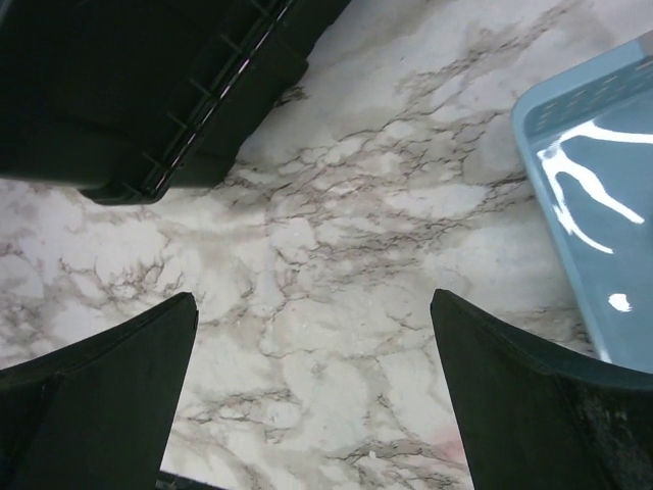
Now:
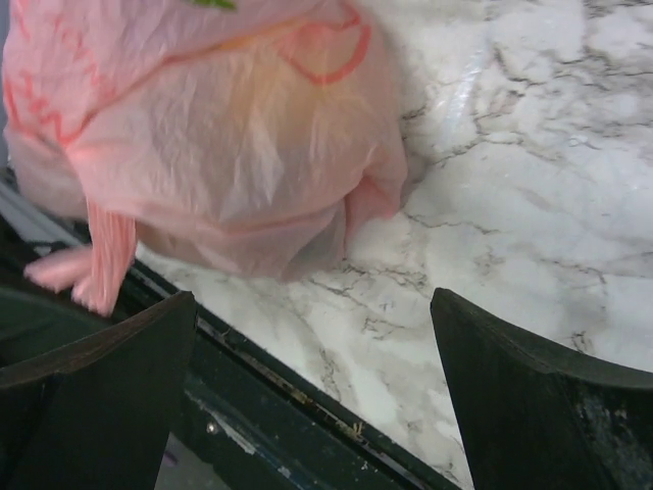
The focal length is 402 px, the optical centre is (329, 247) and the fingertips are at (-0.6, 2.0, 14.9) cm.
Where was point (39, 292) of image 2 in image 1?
out of view
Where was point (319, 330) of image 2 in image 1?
[238, 451]
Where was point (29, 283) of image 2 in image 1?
out of view
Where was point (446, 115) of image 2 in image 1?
[265, 290]
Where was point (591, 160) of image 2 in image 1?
[344, 297]
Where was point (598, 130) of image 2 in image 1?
[340, 281]
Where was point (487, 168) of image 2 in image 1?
[296, 315]
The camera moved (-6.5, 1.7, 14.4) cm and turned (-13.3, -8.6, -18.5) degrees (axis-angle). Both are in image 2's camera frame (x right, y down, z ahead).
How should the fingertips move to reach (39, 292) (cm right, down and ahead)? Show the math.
Same point in image 1: out of view, so can't triangulate
Depth: about 19.0 cm
Right of the camera: about -13.9 cm
Down from the camera: about 2.2 cm
From the fingertips = (right, down, depth) - fingertips = (-13.9, 2.2, 19.0) - (-0.6, 2.0, 14.9) = (-13.3, 0.2, 4.1) cm
Between the fingers? no
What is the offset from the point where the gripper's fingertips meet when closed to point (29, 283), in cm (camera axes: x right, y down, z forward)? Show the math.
Same point in image 1: out of view, so can't triangulate
Depth: about 19.2 cm
Right of the camera: about -14.6 cm
Down from the camera: about 1.7 cm
From the fingertips = (right, down, depth) - fingertips = (-14.6, 1.7, 19.2) - (-0.6, 2.0, 14.9) = (-14.0, -0.3, 4.3) cm
Between the fingers? no
